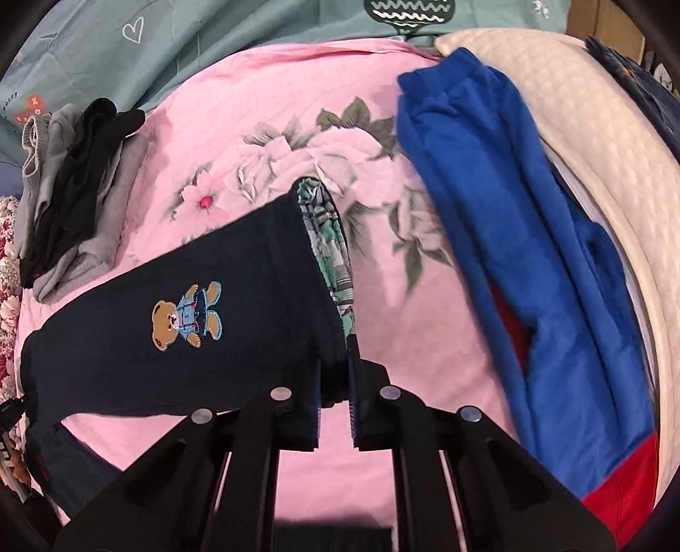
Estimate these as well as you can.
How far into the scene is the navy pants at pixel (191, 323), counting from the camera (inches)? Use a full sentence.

Along the camera's viewing axis, the navy pants at pixel (191, 323) is 5.0 in out.

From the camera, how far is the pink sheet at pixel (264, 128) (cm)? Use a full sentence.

From the lens, the pink sheet at pixel (264, 128) is about 23.2 cm away.

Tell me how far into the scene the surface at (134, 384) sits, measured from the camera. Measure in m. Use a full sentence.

From the viewpoint of this photo, the surface at (134, 384) is 0.119 m away.

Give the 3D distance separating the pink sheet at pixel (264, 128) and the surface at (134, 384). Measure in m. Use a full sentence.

The direct distance between the pink sheet at pixel (264, 128) and the surface at (134, 384) works out to 0.255 m.

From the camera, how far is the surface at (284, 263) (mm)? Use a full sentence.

Looking through the camera, the surface at (284, 263) is about 130 mm away.

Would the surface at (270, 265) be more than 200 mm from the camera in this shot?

no

